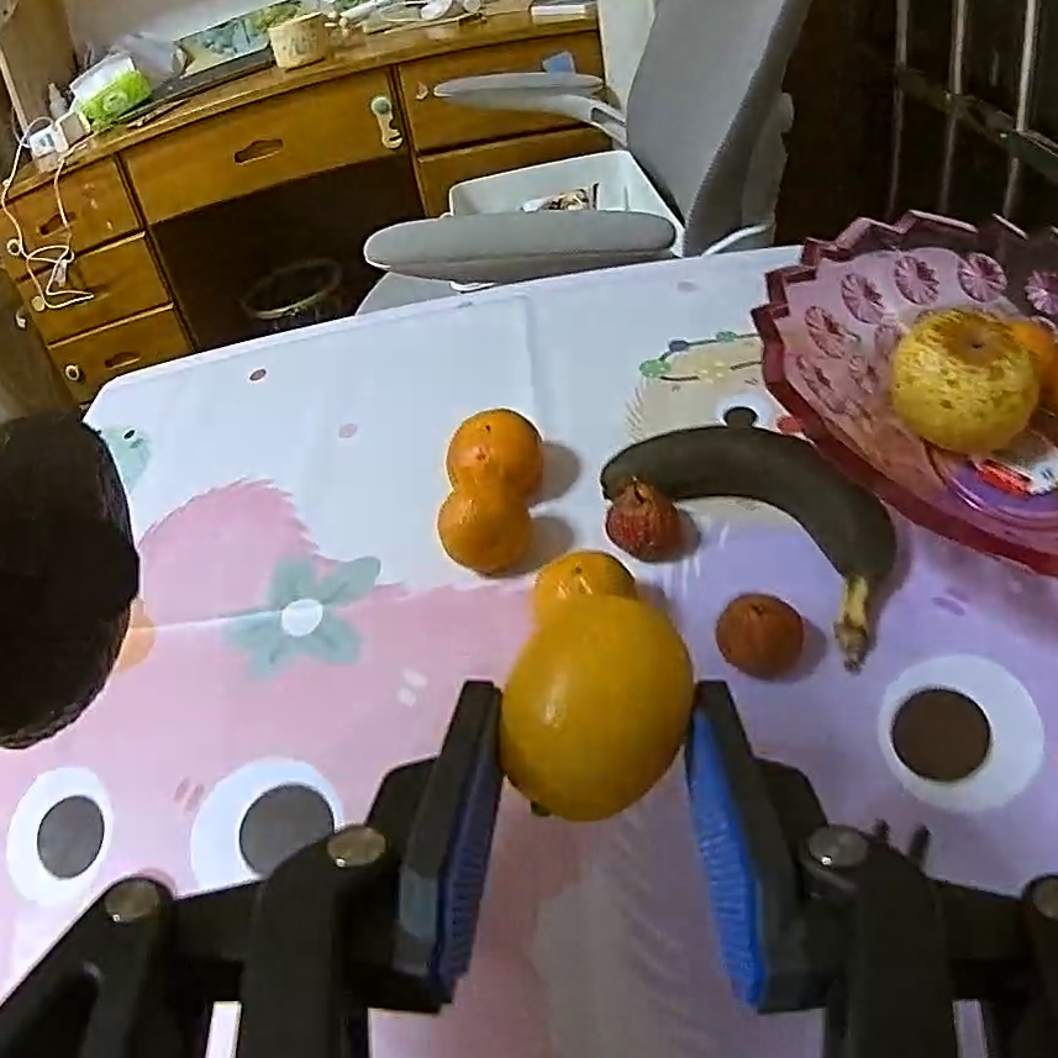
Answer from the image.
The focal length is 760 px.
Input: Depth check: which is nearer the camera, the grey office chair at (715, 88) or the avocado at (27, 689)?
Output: The avocado is in front.
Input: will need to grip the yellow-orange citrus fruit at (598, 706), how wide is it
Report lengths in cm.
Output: Probably around 2.9 centimetres.
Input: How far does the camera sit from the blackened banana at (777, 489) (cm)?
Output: Approximately 32.1 centimetres.
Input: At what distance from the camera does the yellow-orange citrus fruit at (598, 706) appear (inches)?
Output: It's 4.2 inches away.
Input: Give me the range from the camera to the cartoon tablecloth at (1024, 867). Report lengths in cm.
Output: Around 20.5 centimetres.
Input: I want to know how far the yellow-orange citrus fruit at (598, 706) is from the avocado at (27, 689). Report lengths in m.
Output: Best guess: 0.103 metres.
